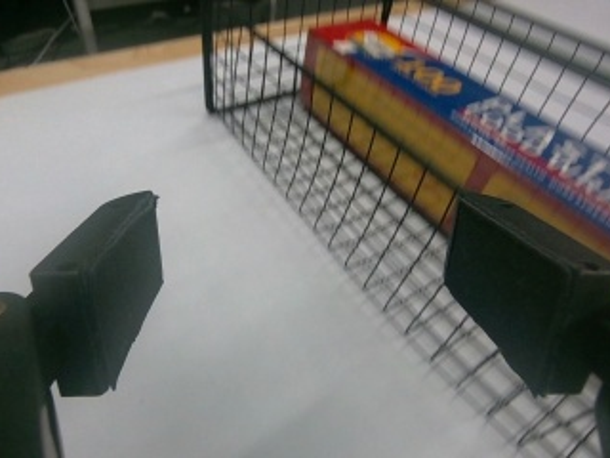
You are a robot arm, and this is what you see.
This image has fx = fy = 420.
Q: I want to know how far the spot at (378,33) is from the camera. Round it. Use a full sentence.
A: The spot at (378,33) appears at a camera distance of 10 in.
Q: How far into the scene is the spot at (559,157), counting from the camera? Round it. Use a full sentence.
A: The spot at (559,157) lies at roughly 7 in from the camera.
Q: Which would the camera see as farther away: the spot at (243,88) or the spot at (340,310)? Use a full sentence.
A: In terms of distance to the camera, between the spot at (243,88) and the spot at (340,310) the larger belongs to the spot at (243,88).
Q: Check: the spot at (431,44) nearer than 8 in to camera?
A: no
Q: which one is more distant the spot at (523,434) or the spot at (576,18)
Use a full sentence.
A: Of the spot at (523,434) and the spot at (576,18), the more remote from the camera is the spot at (576,18).
